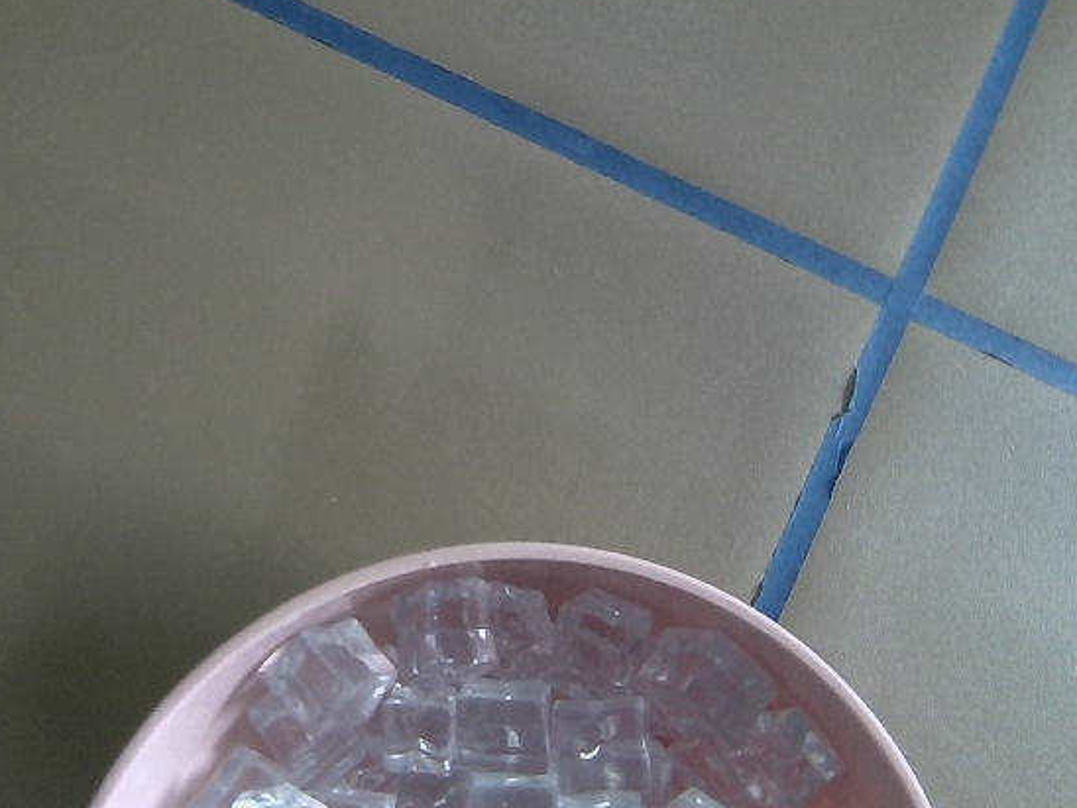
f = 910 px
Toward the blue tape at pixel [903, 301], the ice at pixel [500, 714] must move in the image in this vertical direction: up.
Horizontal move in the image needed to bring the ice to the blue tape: right.
